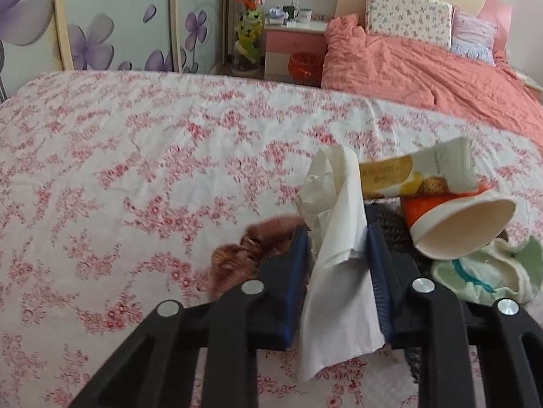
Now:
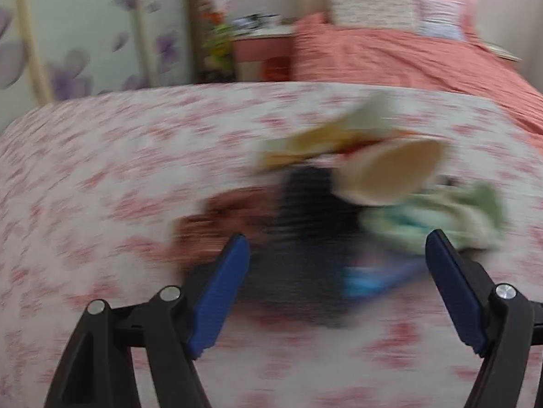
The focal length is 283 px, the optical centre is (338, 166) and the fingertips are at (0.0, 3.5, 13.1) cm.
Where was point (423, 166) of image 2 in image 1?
[495, 225]
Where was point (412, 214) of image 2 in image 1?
[468, 267]
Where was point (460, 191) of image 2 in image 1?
[511, 245]
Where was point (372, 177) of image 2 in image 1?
[446, 230]
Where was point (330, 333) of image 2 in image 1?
[379, 380]
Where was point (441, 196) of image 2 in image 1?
[494, 249]
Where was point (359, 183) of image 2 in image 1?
[434, 237]
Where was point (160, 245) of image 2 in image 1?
[193, 269]
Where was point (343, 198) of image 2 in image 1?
[419, 251]
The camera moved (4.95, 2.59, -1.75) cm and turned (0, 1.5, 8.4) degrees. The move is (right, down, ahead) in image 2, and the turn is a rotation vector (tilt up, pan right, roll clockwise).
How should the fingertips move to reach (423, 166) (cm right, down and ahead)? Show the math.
Match in image 1: (495, 225)
Lens distortion: too large to triangulate
Depth by eye ≈ 20.7 cm
Right of the camera ≈ 6.4 cm
Down from the camera ≈ 0.0 cm
Offset = (right, down, depth) - fingertips = (6.4, 0.0, 20.7) - (0.0, 3.5, 13.1) = (6.4, -3.5, 7.6) cm
Between the fingers? no
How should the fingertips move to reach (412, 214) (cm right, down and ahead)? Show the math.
Match in image 1: (468, 267)
Lens distortion: too large to triangulate
Depth by eye ≈ 20.5 cm
Right of the camera ≈ 5.5 cm
Down from the camera ≈ 3.6 cm
Offset = (right, down, depth) - fingertips = (5.5, 3.6, 20.5) - (0.0, 3.5, 13.1) = (5.5, 0.1, 7.4) cm
Between the fingers? no
